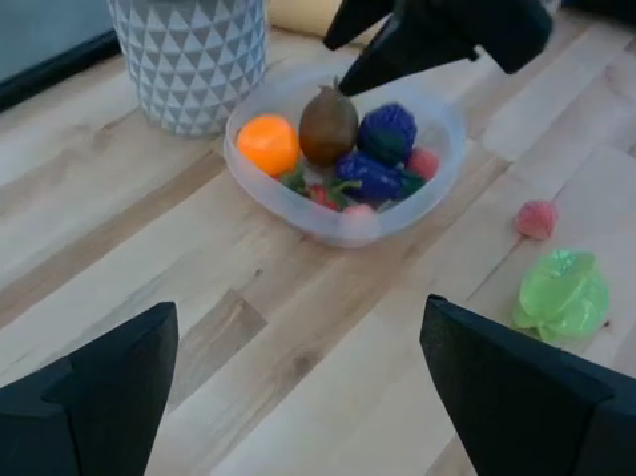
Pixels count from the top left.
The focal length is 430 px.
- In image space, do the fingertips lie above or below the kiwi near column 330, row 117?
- below
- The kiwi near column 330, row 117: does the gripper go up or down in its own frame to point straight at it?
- up
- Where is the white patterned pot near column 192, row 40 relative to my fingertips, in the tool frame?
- left 6.1 cm, up 9.0 cm, forward 26.8 cm
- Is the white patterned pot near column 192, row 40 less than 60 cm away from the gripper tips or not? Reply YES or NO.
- YES
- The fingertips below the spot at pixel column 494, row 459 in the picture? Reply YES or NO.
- NO
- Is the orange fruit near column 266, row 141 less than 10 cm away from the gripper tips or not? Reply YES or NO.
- NO
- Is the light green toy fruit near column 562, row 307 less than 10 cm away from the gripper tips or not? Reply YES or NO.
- NO
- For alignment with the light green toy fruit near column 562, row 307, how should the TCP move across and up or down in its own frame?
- right 17.8 cm, down 7.2 cm
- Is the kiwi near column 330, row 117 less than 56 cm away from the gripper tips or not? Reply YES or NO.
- YES
